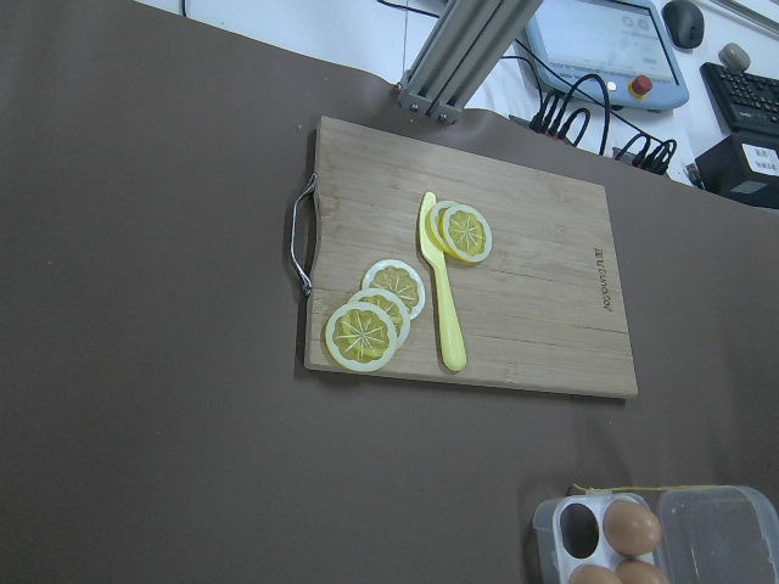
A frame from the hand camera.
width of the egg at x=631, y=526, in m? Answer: 0.044 meters.
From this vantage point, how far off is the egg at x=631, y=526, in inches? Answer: 18.0 inches.
